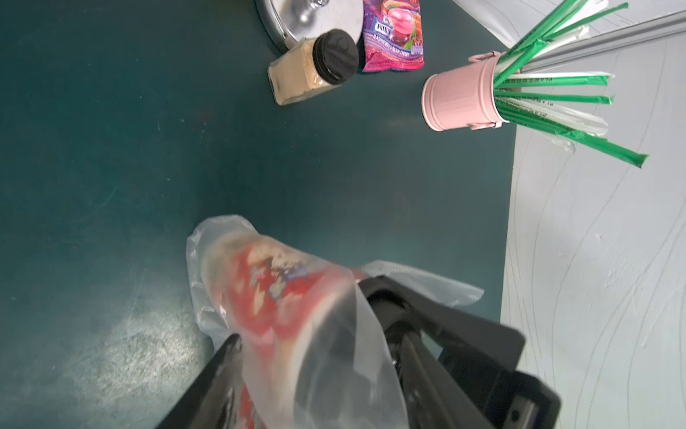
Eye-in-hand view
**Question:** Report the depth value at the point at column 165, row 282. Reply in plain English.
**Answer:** The point at column 165, row 282 sits about 26.4 cm away.

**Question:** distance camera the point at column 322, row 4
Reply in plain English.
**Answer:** It's 30.0 cm away.

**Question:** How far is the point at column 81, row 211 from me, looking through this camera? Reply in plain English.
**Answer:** Depth: 21.7 cm.

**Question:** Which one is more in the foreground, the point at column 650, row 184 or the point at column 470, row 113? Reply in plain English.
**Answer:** The point at column 470, row 113 is nearer the lens.

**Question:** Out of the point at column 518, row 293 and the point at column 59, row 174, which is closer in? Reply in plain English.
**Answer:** I'd say the point at column 59, row 174.

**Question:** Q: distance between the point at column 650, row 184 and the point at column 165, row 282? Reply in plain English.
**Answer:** Estimated: 81.5 cm.

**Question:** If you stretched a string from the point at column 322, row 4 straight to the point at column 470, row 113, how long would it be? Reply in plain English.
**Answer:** About 25.4 cm.

